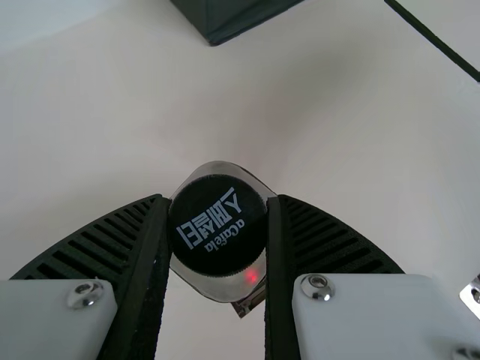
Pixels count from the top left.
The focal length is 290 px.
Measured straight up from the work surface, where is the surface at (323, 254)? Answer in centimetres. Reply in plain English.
The surface at (323, 254) is 23.1 centimeters above the work surface.
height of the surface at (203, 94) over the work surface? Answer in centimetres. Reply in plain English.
Relative to the work surface, the height of the surface at (203, 94) is 0.0 centimeters.
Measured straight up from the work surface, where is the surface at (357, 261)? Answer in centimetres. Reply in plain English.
Measured up from the work surface, the surface at (357, 261) is at 23.4 centimeters.
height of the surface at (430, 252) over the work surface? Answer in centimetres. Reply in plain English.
Measured up from the work surface, the surface at (430, 252) is at 0.0 centimeters.
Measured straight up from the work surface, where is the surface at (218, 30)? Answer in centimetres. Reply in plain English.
Measured up from the work surface, the surface at (218, 30) is at 1.7 centimeters.
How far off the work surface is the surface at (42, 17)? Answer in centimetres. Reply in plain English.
The surface at (42, 17) is 2.4 centimeters above the work surface.
